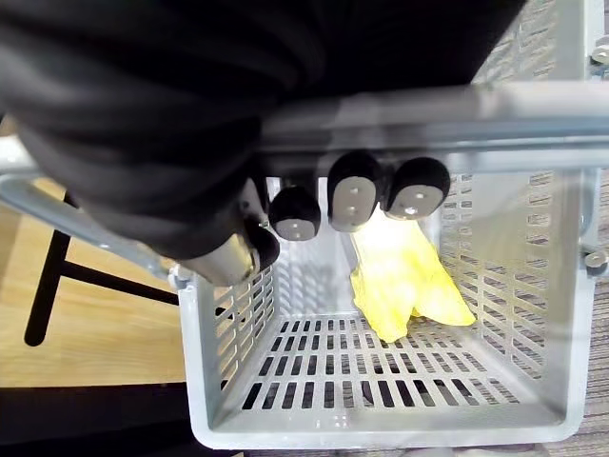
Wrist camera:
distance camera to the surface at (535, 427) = 18.6 centimeters
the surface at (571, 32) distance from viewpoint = 14.9 centimeters
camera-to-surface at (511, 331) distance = 23.0 centimeters
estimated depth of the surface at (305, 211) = 9.0 centimeters
